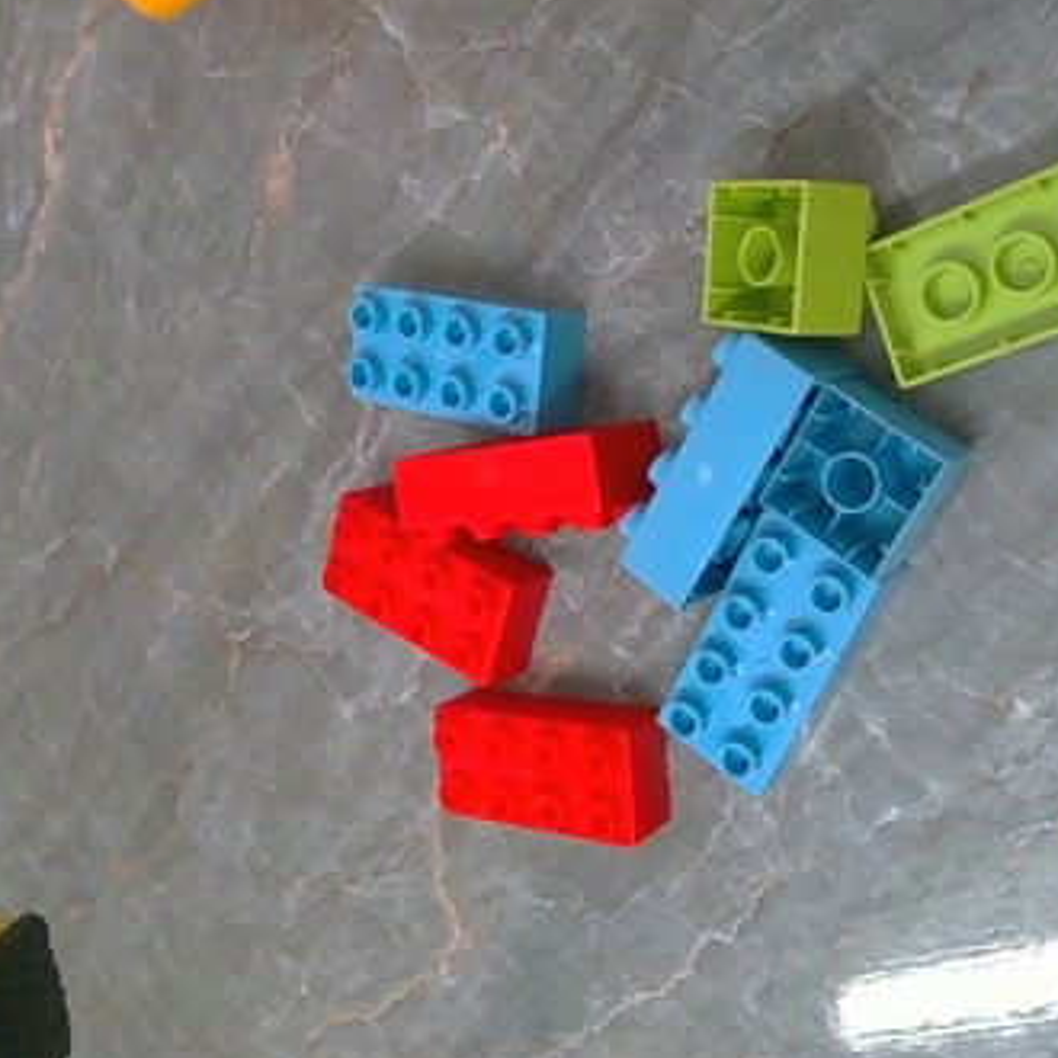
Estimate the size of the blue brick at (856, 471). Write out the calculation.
True size ~ 3.5 cm
Endpoints: (796, 432), (930, 520)
Apparent size = sqrt((930 - 796)**2 + (520 - 432)**2) = 160 px
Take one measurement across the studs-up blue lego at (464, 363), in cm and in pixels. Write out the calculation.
True size ~ 3.1 cm
Endpoints: (457, 421), (472, 303)
Apparent size = sqrt((472 - 457)**2 + (421 - 303)**2) = 119 px
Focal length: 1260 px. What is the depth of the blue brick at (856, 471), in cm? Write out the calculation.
Distance from the camera = focal length * true size / apparent size = 1260 * 3.5 / 160 = 27.6 cm
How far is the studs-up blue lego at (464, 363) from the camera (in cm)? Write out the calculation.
Distance from the camera = focal length * true size / apparent size = 1260 * 3.1 / 119 = 32.8 cm
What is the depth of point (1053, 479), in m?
0.269
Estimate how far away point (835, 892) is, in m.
0.313
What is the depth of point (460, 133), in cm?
34.1
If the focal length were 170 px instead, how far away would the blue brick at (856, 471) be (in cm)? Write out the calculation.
Distance from the camera = focal length * true size / apparent size = 170 * 3.5 / 160 = 3.7 cm
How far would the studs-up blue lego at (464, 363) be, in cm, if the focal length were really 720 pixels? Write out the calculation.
Distance from the camera = focal length * true size / apparent size = 720 * 3.1 / 119 = 18.8 cm
